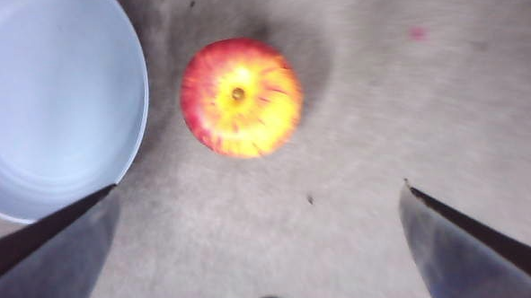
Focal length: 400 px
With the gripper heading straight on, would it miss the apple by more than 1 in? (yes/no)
no
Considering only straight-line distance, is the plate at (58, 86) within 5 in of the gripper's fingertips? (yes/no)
no
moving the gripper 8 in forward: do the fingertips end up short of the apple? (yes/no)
no
